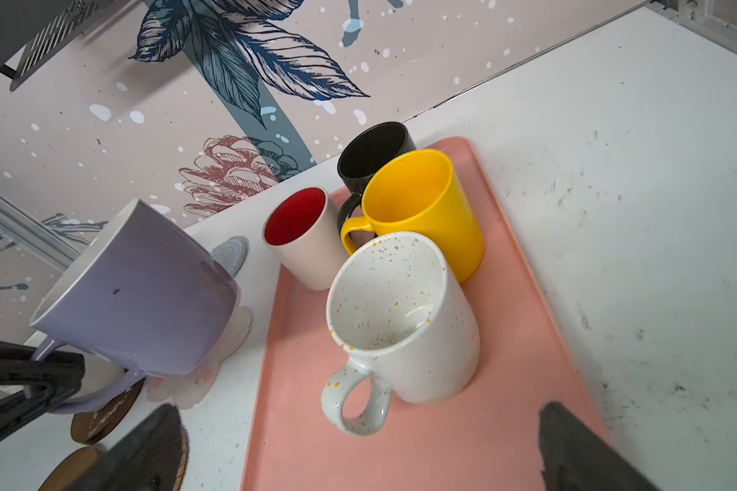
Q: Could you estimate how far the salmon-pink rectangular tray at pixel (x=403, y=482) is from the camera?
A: 9.7 inches
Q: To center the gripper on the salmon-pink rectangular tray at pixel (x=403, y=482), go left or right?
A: right
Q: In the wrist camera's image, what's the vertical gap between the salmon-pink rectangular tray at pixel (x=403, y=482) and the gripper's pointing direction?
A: down: 7.0 inches
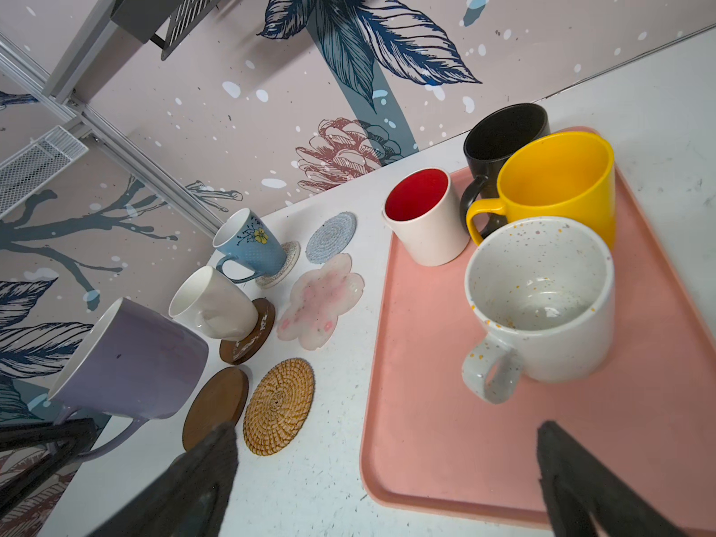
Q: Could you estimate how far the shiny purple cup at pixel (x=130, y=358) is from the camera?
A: 9.8 inches
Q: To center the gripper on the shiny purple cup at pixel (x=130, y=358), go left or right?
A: left
